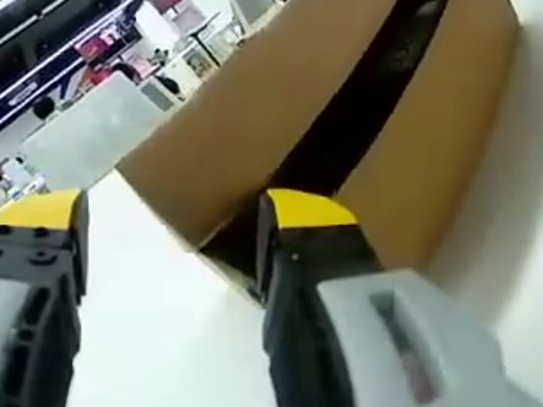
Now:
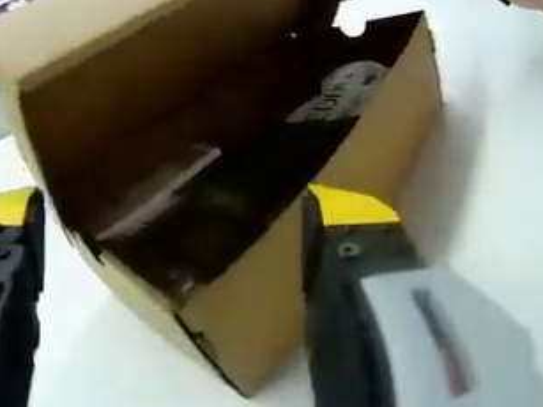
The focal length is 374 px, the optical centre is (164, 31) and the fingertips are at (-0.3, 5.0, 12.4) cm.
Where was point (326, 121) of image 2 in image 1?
[398, 71]
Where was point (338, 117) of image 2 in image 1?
[408, 66]
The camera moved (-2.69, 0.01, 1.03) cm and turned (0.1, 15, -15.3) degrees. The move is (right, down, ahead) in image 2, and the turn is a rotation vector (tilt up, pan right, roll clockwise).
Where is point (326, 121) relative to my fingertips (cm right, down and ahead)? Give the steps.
In image 1: (398, 71)
Lens distortion: too large to triangulate
Estimated depth ~ 24.5 cm
Right of the camera ~ 11.6 cm
Down from the camera ~ 6.4 cm
Offset = (right, down, depth) - fingertips = (11.6, 6.4, 24.5) - (-0.3, 5.0, 12.4) = (11.9, 1.4, 12.1) cm
Would the fingertips close on that exact spot? no
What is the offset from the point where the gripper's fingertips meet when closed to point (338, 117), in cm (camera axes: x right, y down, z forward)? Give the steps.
In image 1: (408, 66)
Lens distortion: too large to triangulate
Estimated depth ~ 23.8 cm
Right of the camera ~ 12.3 cm
Down from the camera ~ 6.0 cm
Offset = (right, down, depth) - fingertips = (12.3, 6.0, 23.8) - (-0.3, 5.0, 12.4) = (12.6, 1.0, 11.4) cm
Would the fingertips close on that exact spot? no
